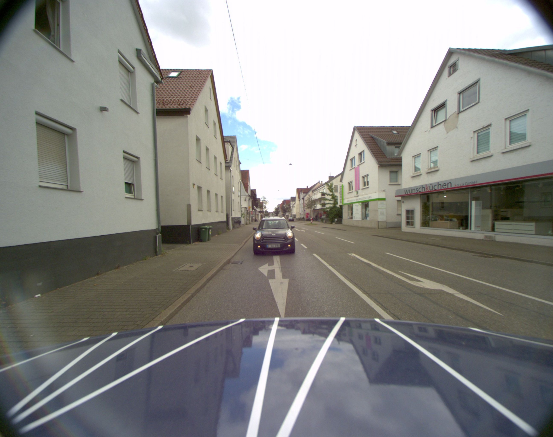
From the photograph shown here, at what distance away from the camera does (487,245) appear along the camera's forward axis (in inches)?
354

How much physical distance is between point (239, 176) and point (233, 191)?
18.1 ft

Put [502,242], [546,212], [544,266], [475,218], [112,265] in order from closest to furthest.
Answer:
1. [112,265]
2. [544,266]
3. [502,242]
4. [475,218]
5. [546,212]

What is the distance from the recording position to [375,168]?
809 inches

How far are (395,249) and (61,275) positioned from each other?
11144 mm

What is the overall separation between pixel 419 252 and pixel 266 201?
108 feet

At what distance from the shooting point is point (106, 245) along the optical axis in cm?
523

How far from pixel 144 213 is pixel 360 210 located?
75.0 ft

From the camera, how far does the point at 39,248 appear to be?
3.70m

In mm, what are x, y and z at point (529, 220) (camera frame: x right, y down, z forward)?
(12952, 15, 9969)

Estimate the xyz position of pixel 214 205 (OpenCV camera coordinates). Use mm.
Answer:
(-4958, -1157, 15245)

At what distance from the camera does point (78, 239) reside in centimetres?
445

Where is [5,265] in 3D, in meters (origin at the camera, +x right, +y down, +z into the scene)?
(-4.53, 0.75, 3.23)

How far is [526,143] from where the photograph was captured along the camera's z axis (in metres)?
8.62

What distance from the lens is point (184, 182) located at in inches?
411

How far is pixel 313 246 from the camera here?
1002cm

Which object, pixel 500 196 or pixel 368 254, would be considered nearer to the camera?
pixel 368 254

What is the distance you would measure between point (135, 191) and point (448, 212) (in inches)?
840

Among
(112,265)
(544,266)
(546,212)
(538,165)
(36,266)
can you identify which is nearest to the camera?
(36,266)

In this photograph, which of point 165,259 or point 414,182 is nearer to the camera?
point 165,259

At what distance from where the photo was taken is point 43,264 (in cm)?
376

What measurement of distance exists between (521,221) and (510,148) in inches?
152

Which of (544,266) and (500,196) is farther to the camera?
(500,196)
